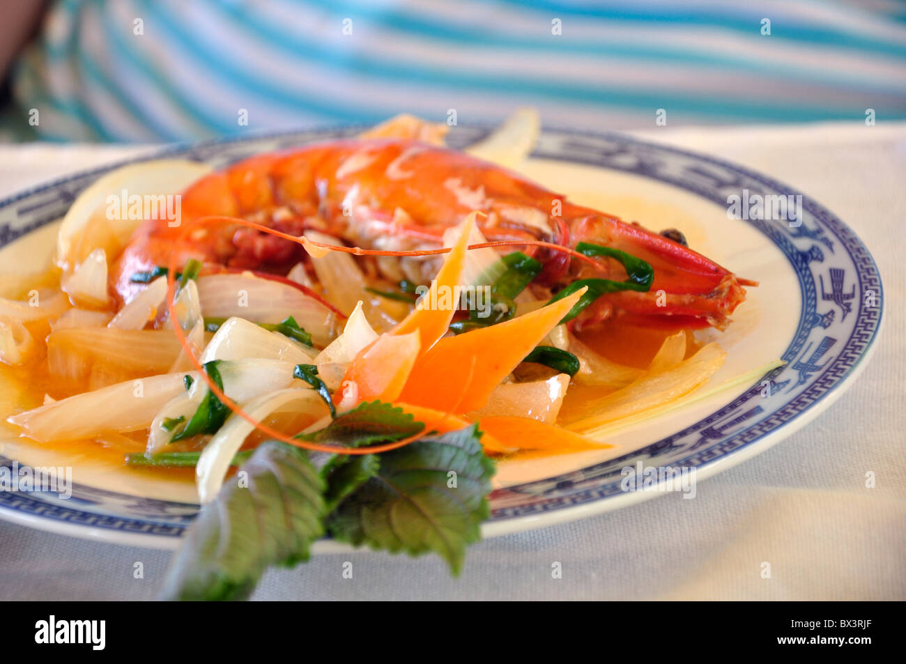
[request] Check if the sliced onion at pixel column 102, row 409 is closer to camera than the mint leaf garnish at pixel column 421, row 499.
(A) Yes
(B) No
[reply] B
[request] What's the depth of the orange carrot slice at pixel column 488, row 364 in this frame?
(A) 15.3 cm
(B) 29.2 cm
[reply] B
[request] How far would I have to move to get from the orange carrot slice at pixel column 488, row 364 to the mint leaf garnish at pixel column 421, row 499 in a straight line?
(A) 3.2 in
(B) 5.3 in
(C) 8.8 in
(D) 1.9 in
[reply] D
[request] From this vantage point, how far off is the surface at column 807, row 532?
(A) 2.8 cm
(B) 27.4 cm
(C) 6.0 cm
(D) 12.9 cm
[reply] B
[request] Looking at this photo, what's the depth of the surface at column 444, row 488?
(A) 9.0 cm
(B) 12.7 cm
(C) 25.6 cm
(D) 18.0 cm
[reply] C
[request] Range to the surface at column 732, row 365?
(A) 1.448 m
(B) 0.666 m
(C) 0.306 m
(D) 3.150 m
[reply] C
